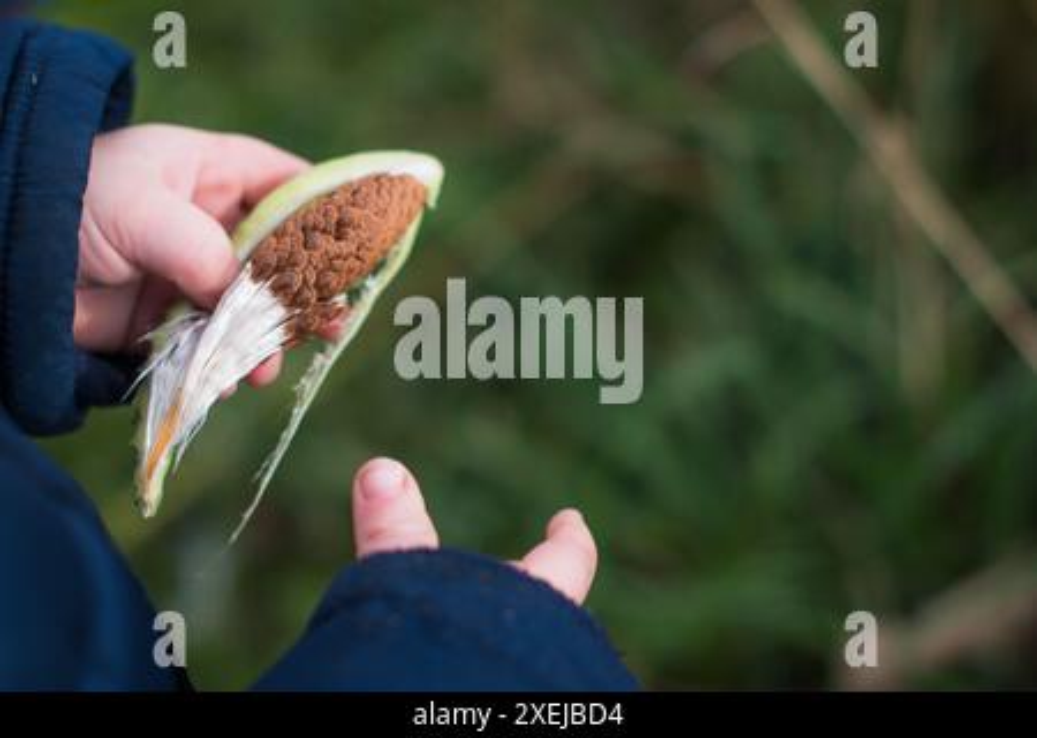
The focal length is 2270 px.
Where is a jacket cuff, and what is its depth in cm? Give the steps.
Position in the image: (445, 633)
Endpoints: (307, 628), (611, 646)
Size in pixels = √((611 − 307)² + (646 − 628)²) = 305 px
True size ≈ 6.0 cm
Depth = focal length × true size ÷ size in pixels = 2270 × 6.0 ÷ 305 = 44.7 cm
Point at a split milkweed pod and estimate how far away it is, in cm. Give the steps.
Position in the image: (284, 300)
Endpoints: (137, 503), (413, 153)
Size in pixels = √((413 − 137)² + (503 − 153)²) = 446 px
True size ≈ 9.8 cm
Depth = focal length × true size ÷ size in pixels = 2270 × 9.8 ÷ 446 = 49.9 cm
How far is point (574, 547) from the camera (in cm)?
49.4
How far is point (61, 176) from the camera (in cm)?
48.7
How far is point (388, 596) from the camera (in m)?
0.450
